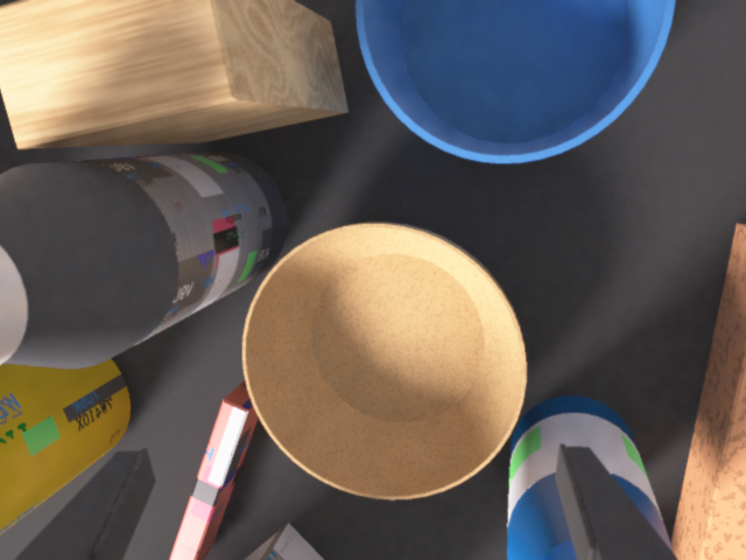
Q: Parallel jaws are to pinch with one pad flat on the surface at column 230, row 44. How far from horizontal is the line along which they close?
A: Approx. 1°.
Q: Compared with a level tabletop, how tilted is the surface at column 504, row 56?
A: Approx. 0°.
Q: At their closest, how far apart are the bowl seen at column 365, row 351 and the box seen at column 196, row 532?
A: Approx. 13 mm.
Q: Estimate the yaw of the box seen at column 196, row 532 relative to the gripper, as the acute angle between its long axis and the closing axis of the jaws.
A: Approx. 68°.
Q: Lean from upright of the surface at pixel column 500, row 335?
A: Approx. 38°.
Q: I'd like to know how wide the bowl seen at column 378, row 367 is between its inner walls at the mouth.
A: Approx. 87 mm.
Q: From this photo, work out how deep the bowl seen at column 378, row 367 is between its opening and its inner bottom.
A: Approx. 28 mm.
